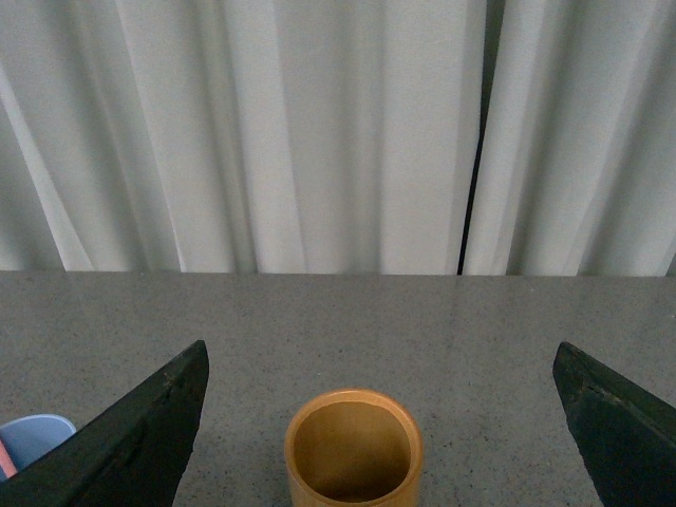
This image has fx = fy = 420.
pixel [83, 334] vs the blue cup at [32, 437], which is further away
pixel [83, 334]
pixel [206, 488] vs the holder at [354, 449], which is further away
pixel [206, 488]
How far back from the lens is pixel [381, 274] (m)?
0.662 m
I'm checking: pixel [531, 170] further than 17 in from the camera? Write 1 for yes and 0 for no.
1
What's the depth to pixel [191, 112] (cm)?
53.5 cm
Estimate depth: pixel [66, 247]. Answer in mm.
657 mm
